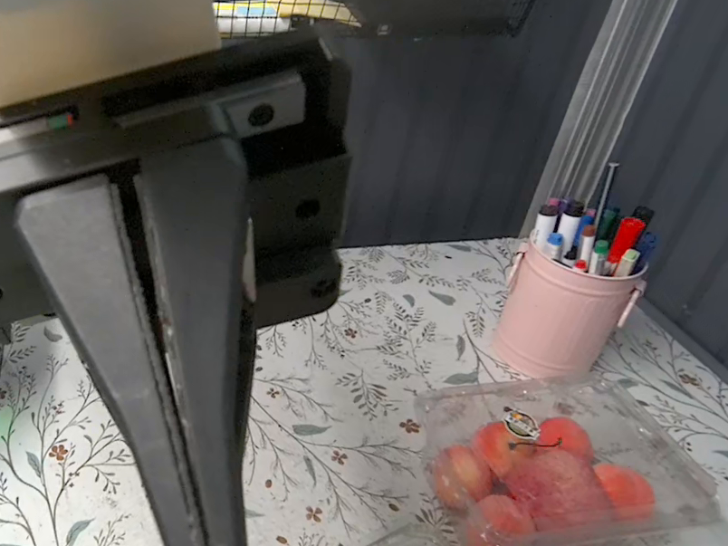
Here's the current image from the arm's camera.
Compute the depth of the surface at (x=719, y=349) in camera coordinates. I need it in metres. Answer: I'd estimate 0.795 m.
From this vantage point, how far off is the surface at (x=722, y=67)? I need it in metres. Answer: Roughly 0.797 m.
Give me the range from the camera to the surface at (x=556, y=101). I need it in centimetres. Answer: It's roughly 90.5 cm from the lens.
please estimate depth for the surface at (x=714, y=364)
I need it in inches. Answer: Roughly 29.9 in from the viewpoint.
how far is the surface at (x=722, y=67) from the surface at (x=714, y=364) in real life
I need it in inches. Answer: Around 11.3 in.
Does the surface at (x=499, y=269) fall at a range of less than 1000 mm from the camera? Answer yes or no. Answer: yes
